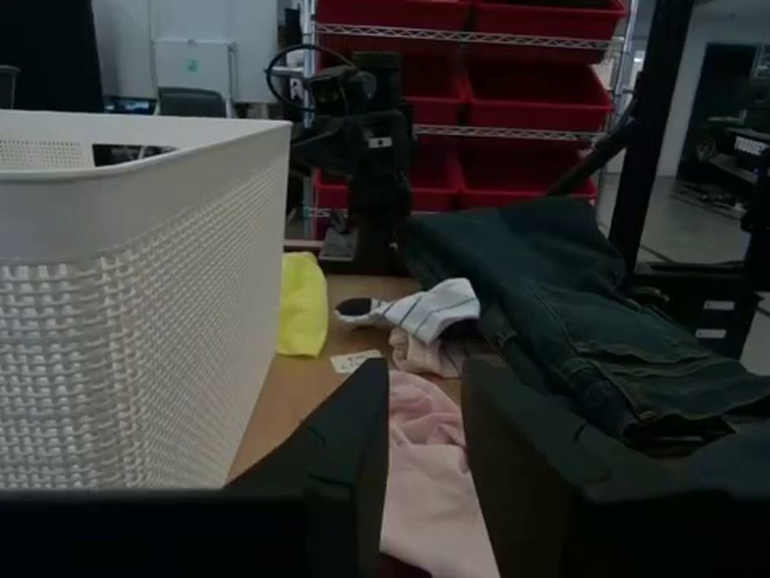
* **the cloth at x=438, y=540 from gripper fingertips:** 220 mm.
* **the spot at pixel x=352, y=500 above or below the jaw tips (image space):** Below.
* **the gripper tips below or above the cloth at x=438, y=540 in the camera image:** Above.
